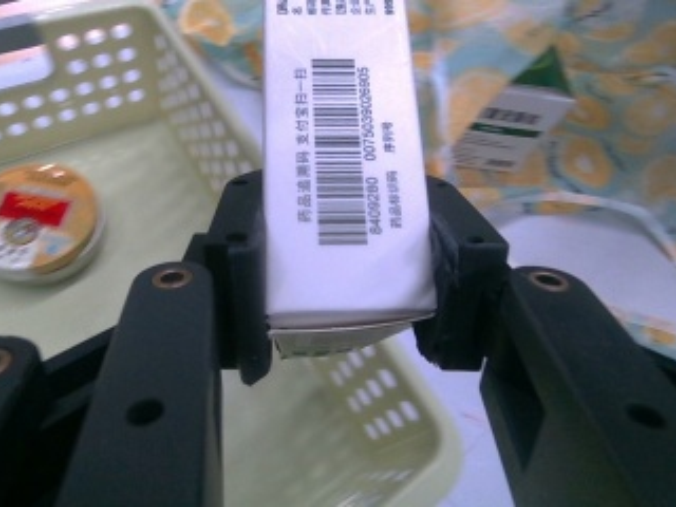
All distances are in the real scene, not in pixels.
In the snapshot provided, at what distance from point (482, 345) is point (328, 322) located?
0.030m

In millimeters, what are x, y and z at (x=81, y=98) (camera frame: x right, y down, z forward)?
(-159, -96, 271)

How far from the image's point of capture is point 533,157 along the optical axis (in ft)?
1.212

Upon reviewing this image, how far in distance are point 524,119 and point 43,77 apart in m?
0.298

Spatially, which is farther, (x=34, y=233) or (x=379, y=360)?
(x=34, y=233)

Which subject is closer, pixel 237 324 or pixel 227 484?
pixel 237 324

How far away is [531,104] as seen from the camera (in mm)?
299

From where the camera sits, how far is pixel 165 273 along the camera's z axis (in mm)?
79

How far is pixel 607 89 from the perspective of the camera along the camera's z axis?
1.376 feet

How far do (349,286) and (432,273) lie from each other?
17 millimetres

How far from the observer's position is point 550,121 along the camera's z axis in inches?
12.33

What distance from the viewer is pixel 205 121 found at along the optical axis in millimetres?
247

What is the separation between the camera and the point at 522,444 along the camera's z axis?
0.245 feet

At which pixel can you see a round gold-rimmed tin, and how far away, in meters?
(30, 220), 0.233 meters

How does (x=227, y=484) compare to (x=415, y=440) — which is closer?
(x=415, y=440)

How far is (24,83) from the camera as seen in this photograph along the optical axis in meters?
0.249

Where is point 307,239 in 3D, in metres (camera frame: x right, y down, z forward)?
(-0.006, -0.003, 0.094)

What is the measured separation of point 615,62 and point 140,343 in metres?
0.468
